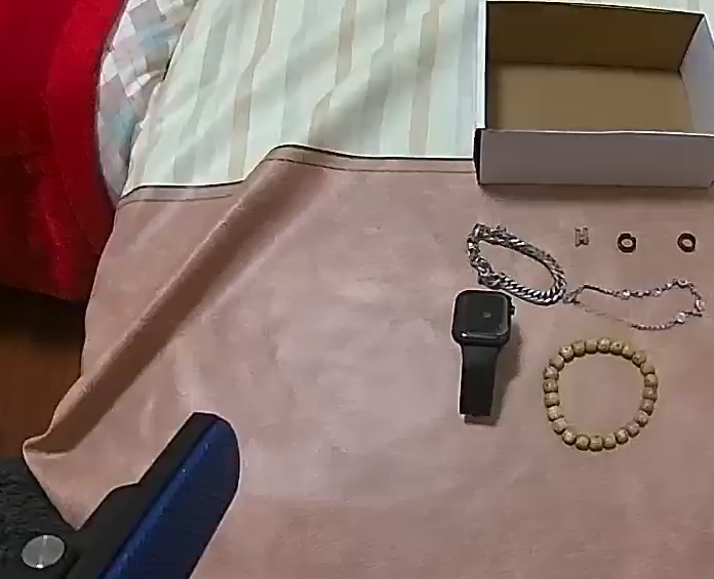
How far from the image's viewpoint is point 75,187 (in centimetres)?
54.5

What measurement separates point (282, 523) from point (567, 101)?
0.38m

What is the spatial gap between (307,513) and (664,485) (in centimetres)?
22.8

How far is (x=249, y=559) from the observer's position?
38.0cm

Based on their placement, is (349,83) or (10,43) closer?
(349,83)

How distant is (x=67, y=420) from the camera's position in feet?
1.37

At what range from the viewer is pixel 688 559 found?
13.11 inches

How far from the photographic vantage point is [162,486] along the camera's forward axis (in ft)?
0.32

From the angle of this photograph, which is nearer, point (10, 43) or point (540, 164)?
point (540, 164)

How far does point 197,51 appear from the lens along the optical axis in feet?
1.74

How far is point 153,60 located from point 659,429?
1.683 feet

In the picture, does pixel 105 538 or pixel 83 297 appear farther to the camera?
pixel 83 297

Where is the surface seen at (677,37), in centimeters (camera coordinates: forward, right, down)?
(42.2, 24.9, -20.1)

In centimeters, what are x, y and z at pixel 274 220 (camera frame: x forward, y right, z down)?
(45.4, -6.1, -4.9)

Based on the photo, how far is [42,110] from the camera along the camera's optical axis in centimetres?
50.1

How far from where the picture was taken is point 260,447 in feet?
1.33

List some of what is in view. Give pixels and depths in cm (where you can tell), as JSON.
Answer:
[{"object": "table", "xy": [305, 360], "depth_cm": 42.2}, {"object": "beaded bracelet", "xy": [599, 396]}, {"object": "empty cardboard box", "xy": [602, 155], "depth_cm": 39.6}]

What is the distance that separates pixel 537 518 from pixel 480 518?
0.04 m
